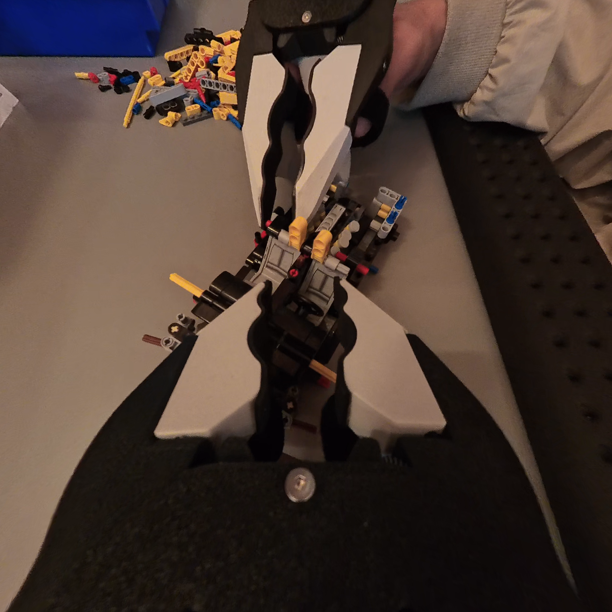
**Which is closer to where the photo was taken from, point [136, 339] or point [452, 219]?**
It looks like point [136, 339] is nearer.

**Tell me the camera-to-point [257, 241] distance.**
Point [257, 241] sits about 0.177 m away.

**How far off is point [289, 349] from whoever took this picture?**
Close to 0.136 m.

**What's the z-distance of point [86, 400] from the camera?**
Roughly 0.161 m from the viewpoint.

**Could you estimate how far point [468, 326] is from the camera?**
Roughly 0.192 m from the viewpoint.

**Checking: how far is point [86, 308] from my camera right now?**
It's roughly 0.185 m from the lens.

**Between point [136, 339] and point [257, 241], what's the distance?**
The distance is about 0.108 m.

